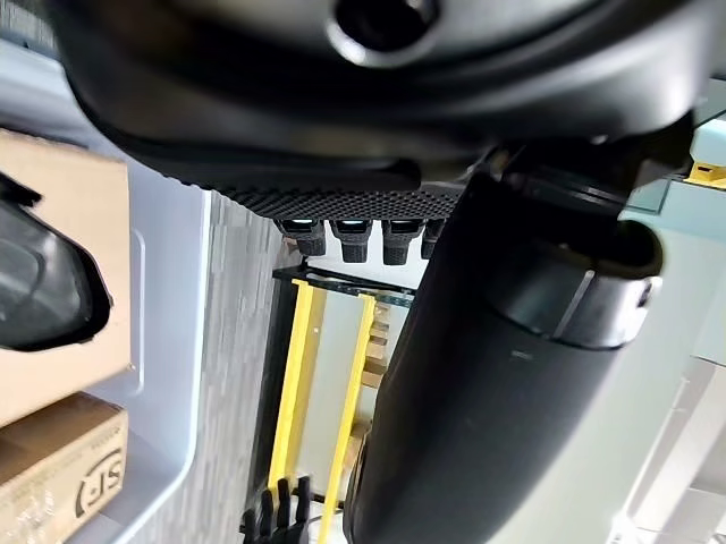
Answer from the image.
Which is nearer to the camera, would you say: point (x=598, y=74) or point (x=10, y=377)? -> Between point (x=598, y=74) and point (x=10, y=377), the one more in the foreground is point (x=598, y=74).
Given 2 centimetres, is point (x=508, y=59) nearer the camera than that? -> No.
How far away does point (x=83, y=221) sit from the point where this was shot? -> The camera is separated from point (x=83, y=221) by 40.9 centimetres.
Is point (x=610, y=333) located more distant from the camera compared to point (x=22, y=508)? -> No.
